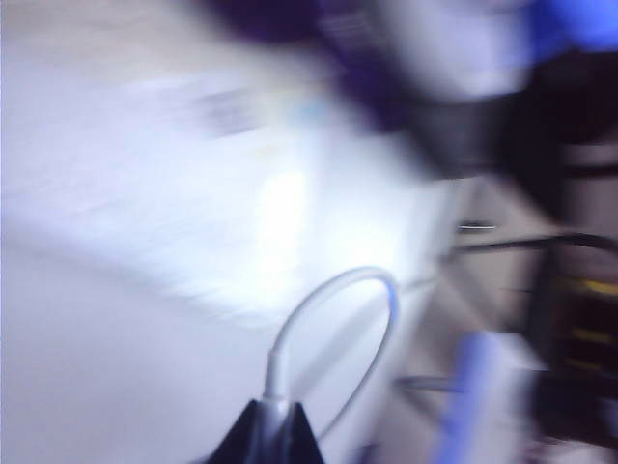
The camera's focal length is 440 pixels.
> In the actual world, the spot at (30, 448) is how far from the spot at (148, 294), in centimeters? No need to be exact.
9 centimeters
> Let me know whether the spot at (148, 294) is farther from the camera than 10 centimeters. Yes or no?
yes
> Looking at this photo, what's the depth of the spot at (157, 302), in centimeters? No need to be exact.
24 centimeters
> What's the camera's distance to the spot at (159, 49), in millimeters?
263 millimeters
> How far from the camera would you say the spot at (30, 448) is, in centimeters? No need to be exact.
20 centimeters
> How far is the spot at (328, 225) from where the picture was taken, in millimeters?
338 millimeters
